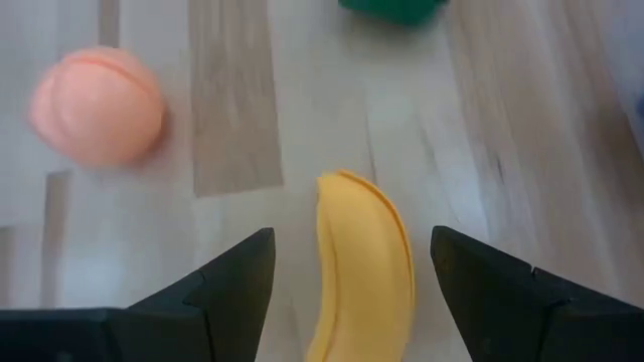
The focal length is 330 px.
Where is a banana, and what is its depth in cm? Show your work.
Location: (365, 317)
Edge pixels: (321, 266), (413, 271)
Apparent size = √((413 − 321)² + (271 − 266)²) = 92 px
Physical size ≈ 3.4 cm
Distance from the camera = focal length × physical size / apparent size = 330 × 3.4 / 92 = 12.2 cm
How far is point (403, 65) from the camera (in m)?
0.159
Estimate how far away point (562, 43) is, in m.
0.149
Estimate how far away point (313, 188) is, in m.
0.155
